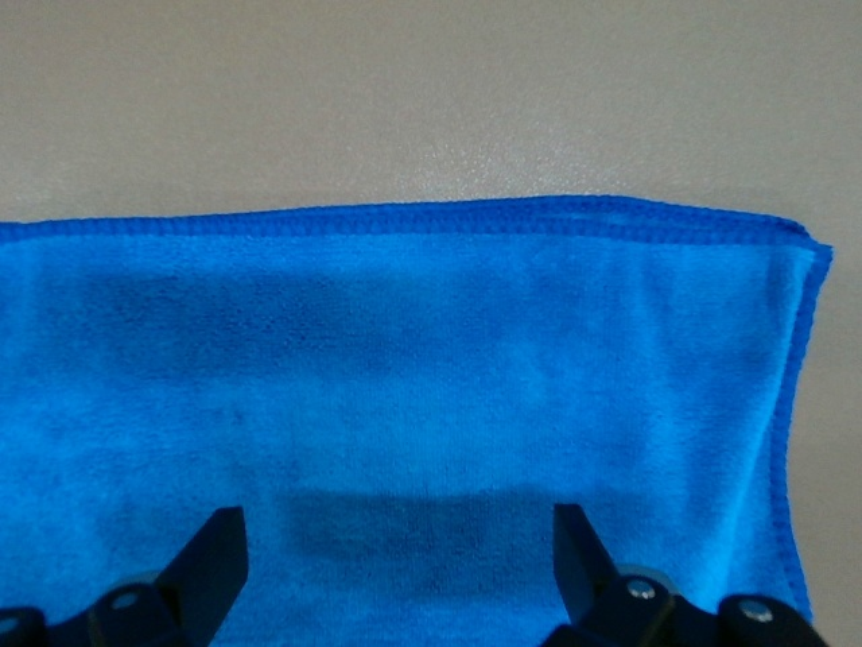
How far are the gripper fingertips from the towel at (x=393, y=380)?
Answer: 4.5 centimetres
